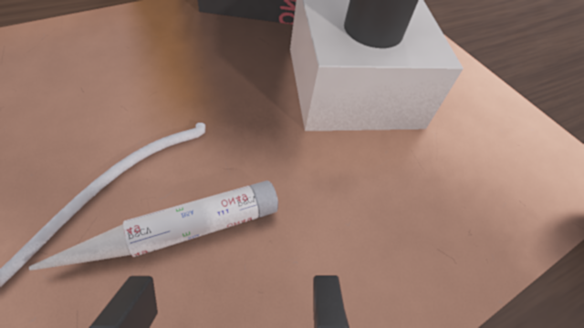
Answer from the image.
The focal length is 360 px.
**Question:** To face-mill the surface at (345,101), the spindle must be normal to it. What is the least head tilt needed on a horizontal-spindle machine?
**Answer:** 0°

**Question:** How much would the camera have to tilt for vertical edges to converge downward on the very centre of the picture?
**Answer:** 36°

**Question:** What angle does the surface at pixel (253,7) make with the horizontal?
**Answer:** 90°

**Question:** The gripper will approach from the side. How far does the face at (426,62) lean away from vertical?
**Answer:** 89°

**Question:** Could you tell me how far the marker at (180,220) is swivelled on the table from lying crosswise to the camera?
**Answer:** 23°

